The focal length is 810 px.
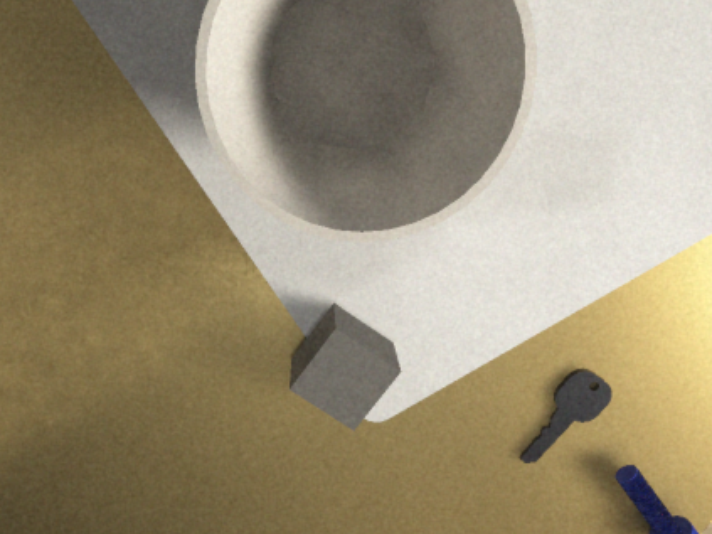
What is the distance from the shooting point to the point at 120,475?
13.25 inches

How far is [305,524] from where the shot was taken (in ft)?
1.14

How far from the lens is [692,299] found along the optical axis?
0.33 meters

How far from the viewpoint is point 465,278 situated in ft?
1.05

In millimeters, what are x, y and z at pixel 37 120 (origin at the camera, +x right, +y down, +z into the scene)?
(-118, -54, 295)

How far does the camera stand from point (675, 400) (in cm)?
33.9

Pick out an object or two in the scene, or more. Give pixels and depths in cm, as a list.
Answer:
- bolt [662, 523]: 33.9 cm
- key [569, 410]: 33.4 cm
- cup [366, 66]: 29.2 cm
- block [344, 368]: 29.6 cm

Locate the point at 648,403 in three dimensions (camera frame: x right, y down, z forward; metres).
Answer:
(0.120, 0.056, 0.339)

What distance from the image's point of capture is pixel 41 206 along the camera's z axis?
0.995 feet

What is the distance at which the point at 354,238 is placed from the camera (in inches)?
9.14

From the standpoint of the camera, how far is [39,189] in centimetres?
30.2

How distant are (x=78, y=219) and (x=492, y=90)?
6.42 inches
